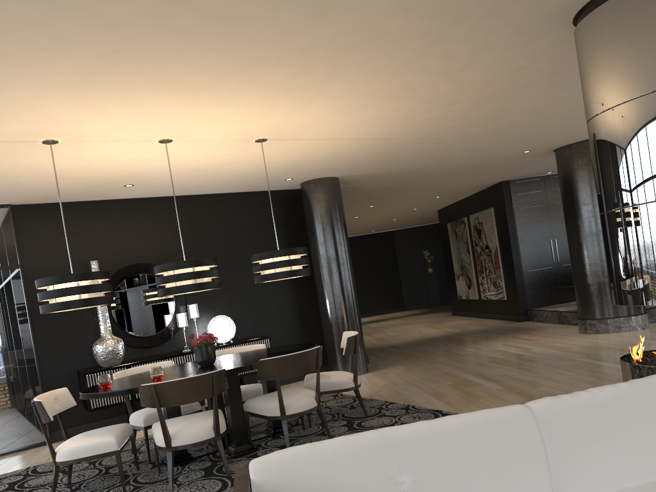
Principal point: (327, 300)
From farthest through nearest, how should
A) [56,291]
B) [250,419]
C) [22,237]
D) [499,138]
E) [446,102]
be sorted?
[499,138] → [22,237] → [250,419] → [446,102] → [56,291]

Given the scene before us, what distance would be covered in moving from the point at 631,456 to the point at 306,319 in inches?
253

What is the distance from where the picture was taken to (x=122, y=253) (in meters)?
6.93

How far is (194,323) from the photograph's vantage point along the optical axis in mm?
7339

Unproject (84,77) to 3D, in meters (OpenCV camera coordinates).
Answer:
(-1.44, -1.32, 3.34)

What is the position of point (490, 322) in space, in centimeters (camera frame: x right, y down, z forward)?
(335, 46, 1166)

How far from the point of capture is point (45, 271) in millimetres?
6505

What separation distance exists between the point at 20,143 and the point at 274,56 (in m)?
2.24

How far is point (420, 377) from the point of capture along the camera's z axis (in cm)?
692

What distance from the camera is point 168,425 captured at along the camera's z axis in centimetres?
427

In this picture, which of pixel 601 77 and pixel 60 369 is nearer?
pixel 601 77

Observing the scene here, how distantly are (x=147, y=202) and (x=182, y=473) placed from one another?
3.91 meters

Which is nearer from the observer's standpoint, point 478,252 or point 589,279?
point 589,279

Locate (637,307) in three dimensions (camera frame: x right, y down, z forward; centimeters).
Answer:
(430, 11, 787)

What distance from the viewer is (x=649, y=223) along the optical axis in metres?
3.23

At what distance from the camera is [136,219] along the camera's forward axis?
704 centimetres

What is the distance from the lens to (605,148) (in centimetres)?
344

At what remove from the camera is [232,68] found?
3.54 m

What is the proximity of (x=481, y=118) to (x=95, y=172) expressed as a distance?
12.8 ft

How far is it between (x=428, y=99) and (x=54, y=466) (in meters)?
4.18

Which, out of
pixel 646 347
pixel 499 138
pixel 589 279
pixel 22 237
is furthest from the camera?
pixel 589 279

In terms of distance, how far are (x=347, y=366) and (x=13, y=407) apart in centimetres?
403

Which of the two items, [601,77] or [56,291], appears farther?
[56,291]
